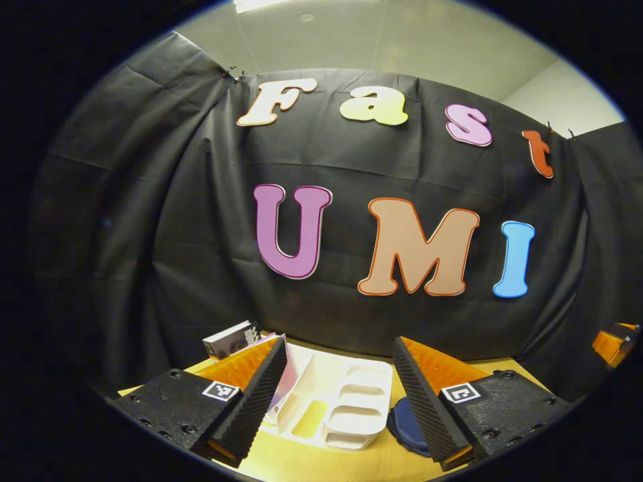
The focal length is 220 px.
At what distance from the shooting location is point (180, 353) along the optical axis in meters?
0.607

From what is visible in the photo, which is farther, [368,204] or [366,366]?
[368,204]

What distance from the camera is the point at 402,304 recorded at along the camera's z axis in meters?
0.544

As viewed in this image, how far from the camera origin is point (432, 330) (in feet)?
1.722

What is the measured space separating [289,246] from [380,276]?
28.6 centimetres

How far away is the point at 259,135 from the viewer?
0.684 m

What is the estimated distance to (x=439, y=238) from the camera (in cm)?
50.5

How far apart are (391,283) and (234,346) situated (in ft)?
1.429

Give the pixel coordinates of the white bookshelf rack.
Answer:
(337, 405)

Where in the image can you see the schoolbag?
(404,429)

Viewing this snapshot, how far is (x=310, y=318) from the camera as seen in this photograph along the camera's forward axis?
0.650 m

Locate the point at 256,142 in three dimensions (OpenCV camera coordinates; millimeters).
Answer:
(-247, -404, 685)

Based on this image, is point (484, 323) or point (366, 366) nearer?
point (366, 366)

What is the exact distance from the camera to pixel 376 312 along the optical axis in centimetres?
57.1

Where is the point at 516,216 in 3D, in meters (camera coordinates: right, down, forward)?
(0.573, -0.089, 0.437)

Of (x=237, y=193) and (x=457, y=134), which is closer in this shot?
(x=457, y=134)

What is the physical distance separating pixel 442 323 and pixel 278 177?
2.347 feet

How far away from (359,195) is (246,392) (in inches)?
22.38

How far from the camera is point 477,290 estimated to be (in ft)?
1.572
